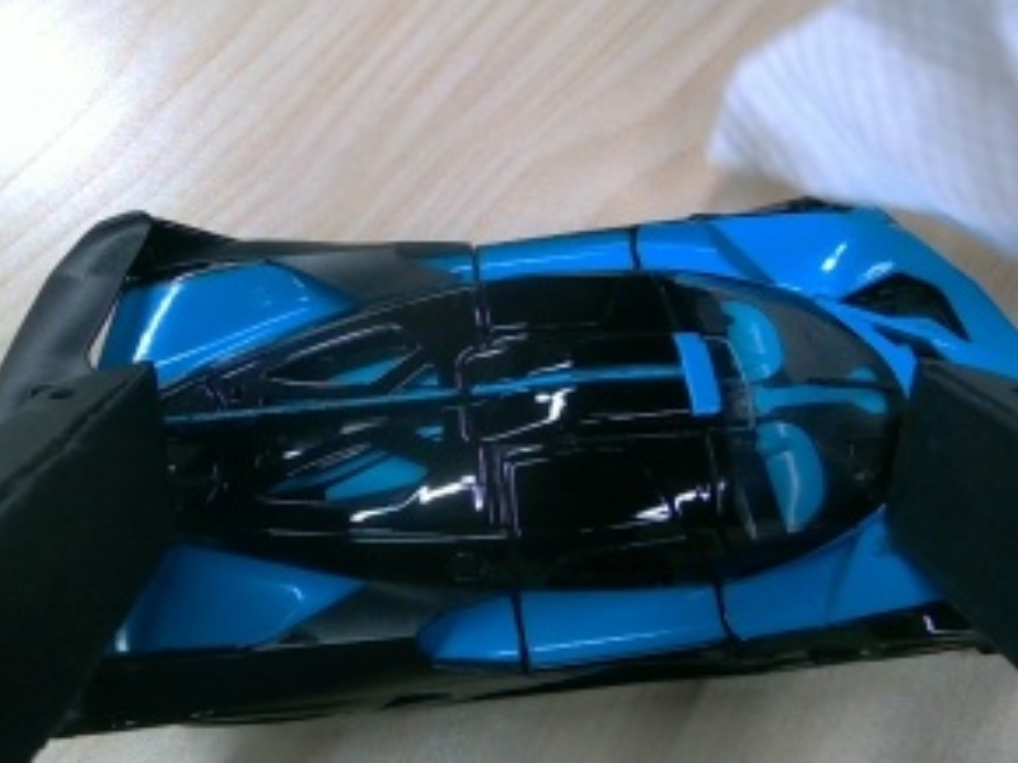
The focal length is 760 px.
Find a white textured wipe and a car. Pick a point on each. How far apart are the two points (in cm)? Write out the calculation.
White textured wipe: at (977, 96), depth ≈ 11.1 cm
Car: at (529, 446), depth ≈ 8.6 cm
Difference across the image ≈ 8.4 cm
Depth difference = 11.1 - 8.6 = 2.5 cm
Distance = √(difference across the image² + depth difference²) = √(8.4² + 2.5²) = 8.8 cm
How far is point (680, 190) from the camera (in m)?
0.155
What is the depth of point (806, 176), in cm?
12.9
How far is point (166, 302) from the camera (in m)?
0.096
